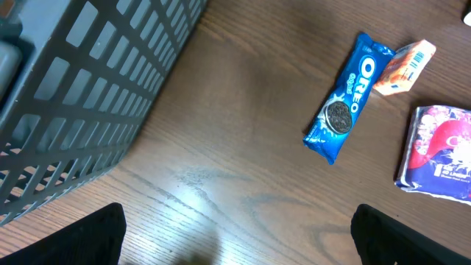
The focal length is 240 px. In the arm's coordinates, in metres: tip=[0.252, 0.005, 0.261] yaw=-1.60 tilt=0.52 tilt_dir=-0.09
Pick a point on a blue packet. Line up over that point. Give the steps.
Blue packet: pixel (372, 55)
Going straight down, the gripper lands at: (230, 166)
Error right in the image ≈ 0.207 m
Error up in the image ≈ 0.166 m
Image right, in the arm's axes = (cos(yaw), sin(yaw)) = (cos(-1.60), sin(-1.60)) = (-0.029, -1.000)
Image up, in the arm's axes = (-sin(yaw), cos(yaw)) = (1.000, -0.029)
Move = error right × image right + error up × image up = 0.207 × (-0.029, -1.000) + 0.166 × (1.000, -0.029) = (0.160, -0.212) m
Target = tip + move = (0.252, 0.005) + (0.160, -0.212) = (0.412, -0.207) m
Length of the move = √(0.160² + (-0.212)²) = 0.266 m
Lined up already (within 0.02 m)? 0.266 ≥ 0.02, so no
